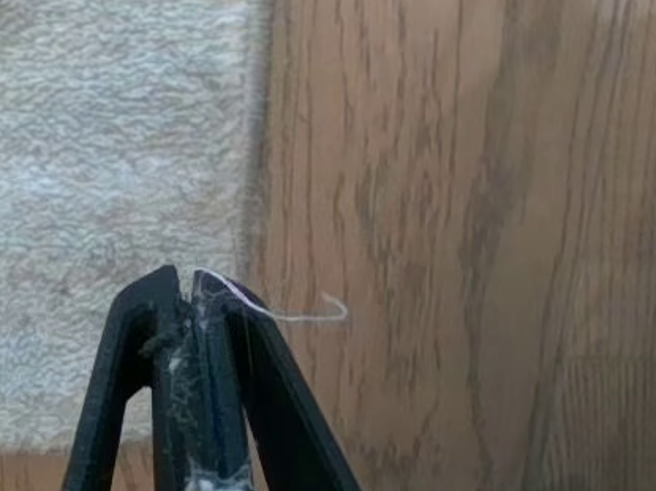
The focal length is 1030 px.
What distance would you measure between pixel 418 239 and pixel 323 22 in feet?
0.335

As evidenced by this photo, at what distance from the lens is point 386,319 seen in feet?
1.559

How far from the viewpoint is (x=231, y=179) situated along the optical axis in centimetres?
42.9

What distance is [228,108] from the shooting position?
42.0cm

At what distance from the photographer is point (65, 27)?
1.305ft

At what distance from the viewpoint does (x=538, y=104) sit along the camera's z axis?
0.455 meters

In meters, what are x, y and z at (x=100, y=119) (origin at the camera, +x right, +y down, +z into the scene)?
(-0.092, -0.051, 0.409)

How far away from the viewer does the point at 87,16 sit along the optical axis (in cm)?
39.8

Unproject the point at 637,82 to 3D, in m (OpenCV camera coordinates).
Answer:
(0.120, -0.064, 0.459)

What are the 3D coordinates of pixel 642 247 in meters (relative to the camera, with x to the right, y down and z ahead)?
(0.131, 0.003, 0.484)

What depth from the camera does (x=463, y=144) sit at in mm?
455

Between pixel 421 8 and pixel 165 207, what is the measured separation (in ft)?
0.417

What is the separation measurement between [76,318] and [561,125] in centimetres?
21.6

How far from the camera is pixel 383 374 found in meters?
0.484

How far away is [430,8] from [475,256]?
10.8cm

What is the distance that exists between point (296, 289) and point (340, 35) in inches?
4.32

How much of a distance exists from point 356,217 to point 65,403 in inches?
5.88

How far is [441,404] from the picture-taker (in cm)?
49.5
